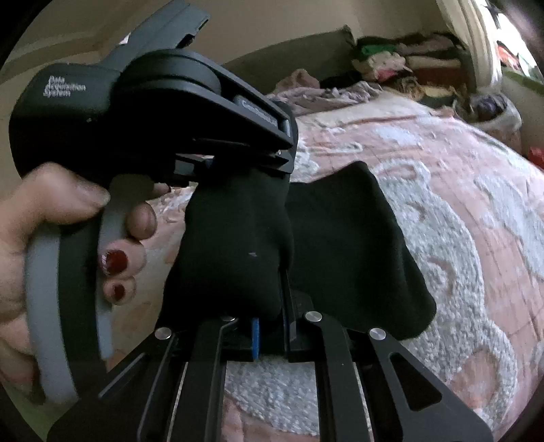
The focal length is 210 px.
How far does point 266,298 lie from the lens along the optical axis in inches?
3.25

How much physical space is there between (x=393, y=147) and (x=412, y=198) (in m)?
0.177

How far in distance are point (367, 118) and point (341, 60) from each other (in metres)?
1.471

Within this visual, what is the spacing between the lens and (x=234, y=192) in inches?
4.29

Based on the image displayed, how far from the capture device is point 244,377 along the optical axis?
0.121 meters

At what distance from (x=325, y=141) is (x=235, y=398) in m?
0.496

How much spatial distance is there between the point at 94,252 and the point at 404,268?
0.188m

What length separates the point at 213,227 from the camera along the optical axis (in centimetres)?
9.6

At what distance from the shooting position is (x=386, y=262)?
0.137 meters

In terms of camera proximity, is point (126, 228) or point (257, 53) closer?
point (126, 228)

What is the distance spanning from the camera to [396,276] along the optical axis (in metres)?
0.125

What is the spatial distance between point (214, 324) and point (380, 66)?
171.8 centimetres

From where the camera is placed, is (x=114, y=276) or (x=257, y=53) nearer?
(x=114, y=276)

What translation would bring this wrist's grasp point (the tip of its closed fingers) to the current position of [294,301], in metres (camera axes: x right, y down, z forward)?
(0.009, -0.004, -0.046)

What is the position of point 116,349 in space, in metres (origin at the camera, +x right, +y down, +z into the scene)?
(-0.187, 0.154, 0.167)

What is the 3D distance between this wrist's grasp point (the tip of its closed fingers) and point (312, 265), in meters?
0.050

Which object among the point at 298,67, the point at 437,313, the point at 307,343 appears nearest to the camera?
the point at 307,343

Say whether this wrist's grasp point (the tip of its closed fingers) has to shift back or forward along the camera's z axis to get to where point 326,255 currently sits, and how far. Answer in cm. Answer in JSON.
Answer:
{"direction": "forward", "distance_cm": 4.2}

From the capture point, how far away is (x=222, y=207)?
0.103 metres

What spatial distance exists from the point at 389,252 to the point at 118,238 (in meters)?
0.173

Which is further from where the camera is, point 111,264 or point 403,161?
point 403,161

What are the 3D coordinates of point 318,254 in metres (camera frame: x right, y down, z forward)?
(0.041, 0.027, 0.174)

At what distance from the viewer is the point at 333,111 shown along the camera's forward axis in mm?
715

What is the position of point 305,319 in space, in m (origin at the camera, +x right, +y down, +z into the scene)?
(0.013, 0.036, 0.072)

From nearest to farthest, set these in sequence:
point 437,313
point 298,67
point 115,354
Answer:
1. point 437,313
2. point 115,354
3. point 298,67

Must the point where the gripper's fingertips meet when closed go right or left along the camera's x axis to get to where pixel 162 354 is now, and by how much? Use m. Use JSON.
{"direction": "left", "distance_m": 0.038}

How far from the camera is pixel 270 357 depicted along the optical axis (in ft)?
0.422
